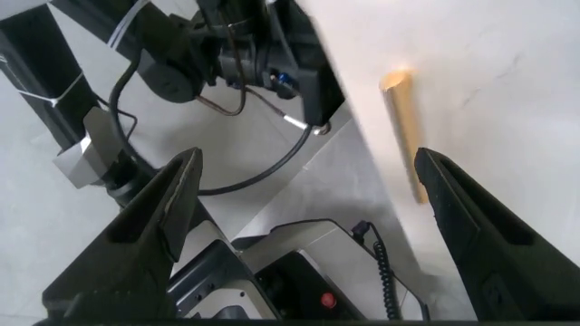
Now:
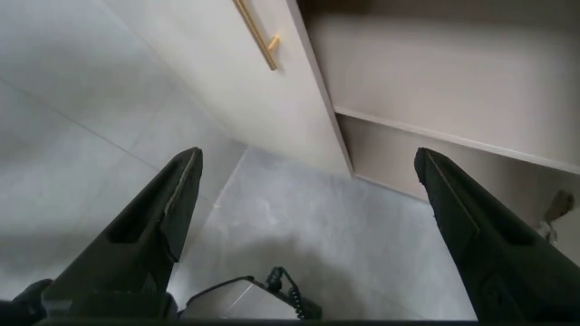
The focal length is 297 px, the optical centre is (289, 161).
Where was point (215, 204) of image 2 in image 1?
[305, 166]
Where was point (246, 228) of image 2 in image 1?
[329, 195]
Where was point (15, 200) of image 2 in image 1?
[154, 109]
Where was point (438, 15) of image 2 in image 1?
out of view
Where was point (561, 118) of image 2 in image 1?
out of view
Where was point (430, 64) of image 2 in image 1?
out of view
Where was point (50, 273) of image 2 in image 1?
hidden
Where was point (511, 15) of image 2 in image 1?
out of view
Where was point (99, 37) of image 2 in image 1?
out of view
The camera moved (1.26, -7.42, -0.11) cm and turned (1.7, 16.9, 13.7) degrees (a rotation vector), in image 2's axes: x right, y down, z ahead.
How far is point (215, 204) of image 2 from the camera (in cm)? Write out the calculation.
Same point in image 1: (305, 166)
Lens distortion: small
Without the rotation = (305, 166) rotated by (-1.7, -16.9, -13.7) degrees = (219, 182)
Shift in y = 182 - 204 = -22 px
Pixels from centre = 182 - 161 = 21 px
Depth = (focal length × move down - pixels from centre × move ahead) / shift = (297 × (-7.42) - 21 × (-0.11)) / (-22) = (-2203.74 - (-2.31)) / (-22) = -2201.43 / (-22) = 100.1 cm
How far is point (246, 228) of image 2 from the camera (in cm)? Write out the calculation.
Same point in image 1: (329, 195)
Lens distortion: small
Without the rotation = (329, 195) rotated by (-1.7, -16.9, -13.7) degrees = (250, 204)
Shift in y = 204 - 228 = -24 px
Pixels from centre = 204 - 161 = 43 px
Depth = (focal length × move down - pixels from centre × move ahead) / shift = (297 × (-7.42) - 43 × (-0.11)) / (-24) = (-2203.74 - (-4.73)) / (-24) = -2199.01 / (-24) = 91.6 cm
